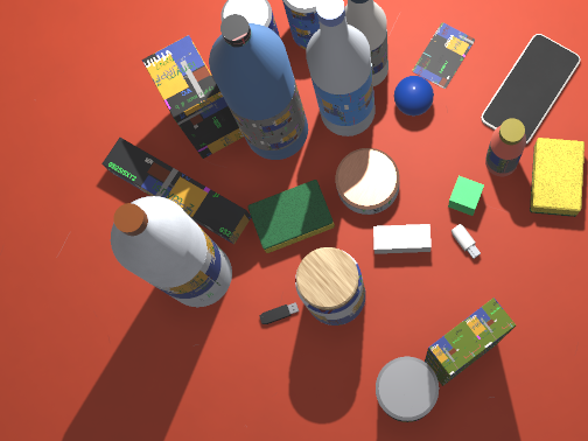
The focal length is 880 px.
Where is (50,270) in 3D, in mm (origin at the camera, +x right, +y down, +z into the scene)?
(-327, 67, 1211)

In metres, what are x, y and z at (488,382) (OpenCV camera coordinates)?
(0.248, 0.207, 1.104)

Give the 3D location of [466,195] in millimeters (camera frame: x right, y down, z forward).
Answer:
(224, -33, 1130)

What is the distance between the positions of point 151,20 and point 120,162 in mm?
230

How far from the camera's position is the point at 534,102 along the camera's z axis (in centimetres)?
117.8

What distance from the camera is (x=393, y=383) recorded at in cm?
101.1

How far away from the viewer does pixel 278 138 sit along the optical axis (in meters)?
1.130

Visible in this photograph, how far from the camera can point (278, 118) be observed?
3.517ft

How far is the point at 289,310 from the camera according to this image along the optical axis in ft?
3.777

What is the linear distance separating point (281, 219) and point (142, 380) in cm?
27.7

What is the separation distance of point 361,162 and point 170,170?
0.831 feet

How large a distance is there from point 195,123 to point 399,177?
0.273m

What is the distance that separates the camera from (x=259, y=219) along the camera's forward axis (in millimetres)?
1161

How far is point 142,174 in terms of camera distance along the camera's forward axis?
46.78 inches

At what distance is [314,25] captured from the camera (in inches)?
45.79

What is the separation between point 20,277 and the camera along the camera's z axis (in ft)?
3.983

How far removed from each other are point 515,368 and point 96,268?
571 millimetres
